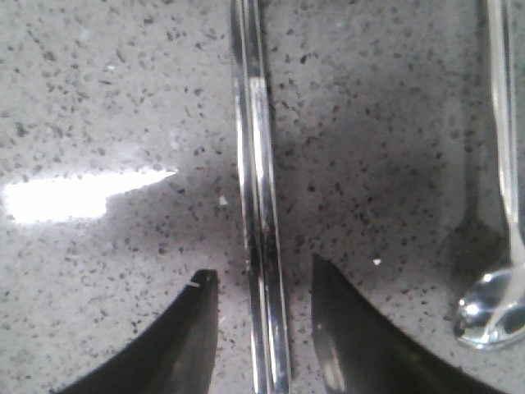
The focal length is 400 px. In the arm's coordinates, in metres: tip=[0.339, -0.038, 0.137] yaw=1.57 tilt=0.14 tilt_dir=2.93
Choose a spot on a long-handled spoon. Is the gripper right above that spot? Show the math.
Long-handled spoon: at (492, 309)
Where the gripper would land: (267, 262)
Gap right in the image ~ 0.078 m
Gap up in the image ~ -0.018 m
Image right, in the arm's axes = (cos(yaw), sin(yaw)) = (cos(1.57), sin(1.57)) = (0.001, 1.000)
Image up, in the arm's axes = (-sin(yaw), cos(yaw)) = (-1.000, 0.001)
Move = gap right * image right + gap up * image up = 0.078 * (0.001, 1.000) + (-0.018) * (-1.000, 0.001) = (0.018, 0.078) m
Goal = tip + move = (0.339, -0.038) + (0.018, 0.078) = (0.357, 0.040) m
Length of the move = sqrt(0.018**2 + 0.078**2) = 0.080 m
Lined up (within 0.02 m)? 0.080 >= 0.02, so no
